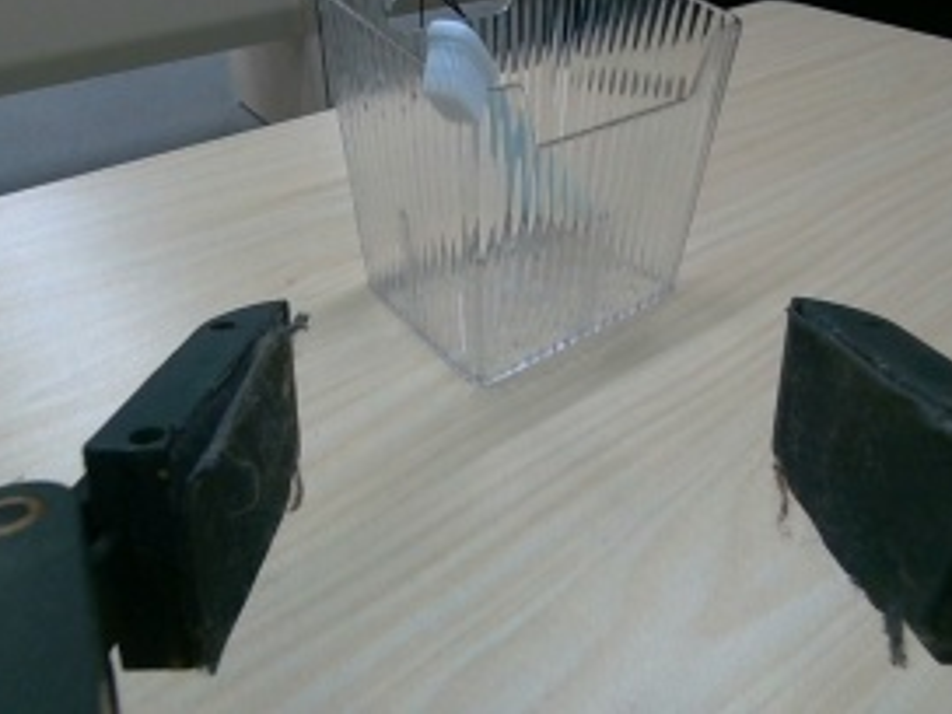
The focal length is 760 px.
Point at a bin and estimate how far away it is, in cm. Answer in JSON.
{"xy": [533, 152], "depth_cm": 21.1}
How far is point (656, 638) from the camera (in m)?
0.183
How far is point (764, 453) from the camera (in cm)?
23.2
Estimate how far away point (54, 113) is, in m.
2.074
